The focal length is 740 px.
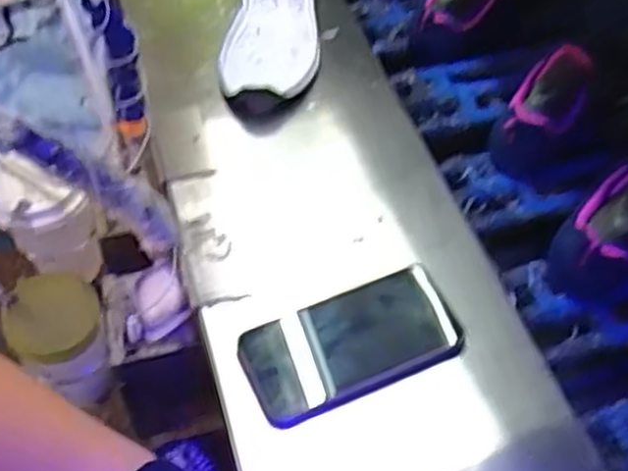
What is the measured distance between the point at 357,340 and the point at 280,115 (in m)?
0.276

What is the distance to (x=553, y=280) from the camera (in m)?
0.666

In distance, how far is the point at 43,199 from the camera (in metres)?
0.665

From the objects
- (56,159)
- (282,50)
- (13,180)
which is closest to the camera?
(56,159)

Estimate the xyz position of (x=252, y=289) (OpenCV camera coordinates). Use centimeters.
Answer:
(-4.9, 4.3, 59.6)

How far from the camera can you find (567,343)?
24.97 inches

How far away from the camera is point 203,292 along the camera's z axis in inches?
23.35

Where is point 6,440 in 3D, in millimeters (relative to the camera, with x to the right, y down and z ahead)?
(-127, 85, 313)

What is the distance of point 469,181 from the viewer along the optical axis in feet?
2.439

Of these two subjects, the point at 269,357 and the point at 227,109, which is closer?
the point at 269,357

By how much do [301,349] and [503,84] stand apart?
17.56 inches

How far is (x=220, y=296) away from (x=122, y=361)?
10.8cm

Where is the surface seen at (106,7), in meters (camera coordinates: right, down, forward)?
(-0.162, -0.178, 0.584)

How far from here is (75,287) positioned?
626 millimetres

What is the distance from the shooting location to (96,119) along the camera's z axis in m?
0.907

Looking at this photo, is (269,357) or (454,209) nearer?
(269,357)

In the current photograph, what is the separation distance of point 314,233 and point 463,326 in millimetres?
152

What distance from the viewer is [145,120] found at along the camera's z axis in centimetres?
70.0

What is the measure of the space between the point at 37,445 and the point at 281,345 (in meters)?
0.264

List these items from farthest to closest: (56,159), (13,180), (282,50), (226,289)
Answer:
(282,50), (13,180), (226,289), (56,159)

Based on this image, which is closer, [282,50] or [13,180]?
[13,180]

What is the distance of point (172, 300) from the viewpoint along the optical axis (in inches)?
24.55

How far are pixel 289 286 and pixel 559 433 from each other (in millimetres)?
232
